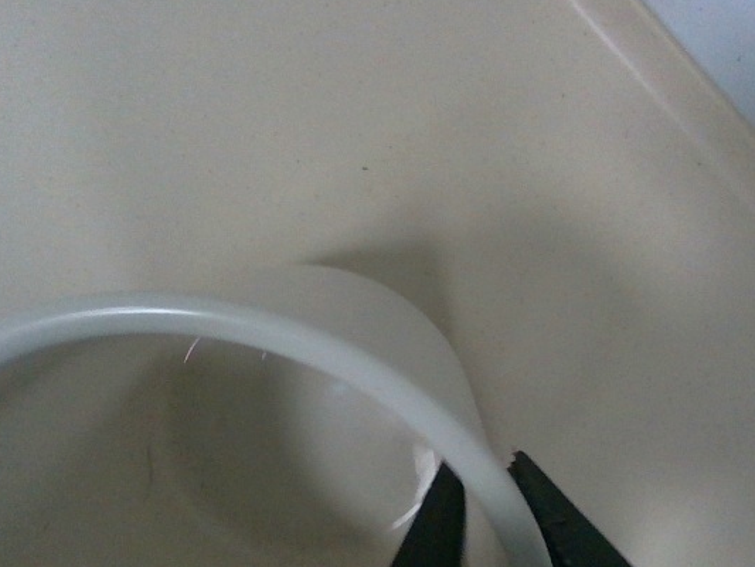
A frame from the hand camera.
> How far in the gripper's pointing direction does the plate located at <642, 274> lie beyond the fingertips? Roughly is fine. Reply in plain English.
Along the gripper's pointing direction, the plate located at <642, 274> lies ahead of the fingertips by 75 millimeters.
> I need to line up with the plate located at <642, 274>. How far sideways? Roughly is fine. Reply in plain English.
For the fingers to line up with the plate located at <642, 274>, the hand should shift 57 millimeters right.
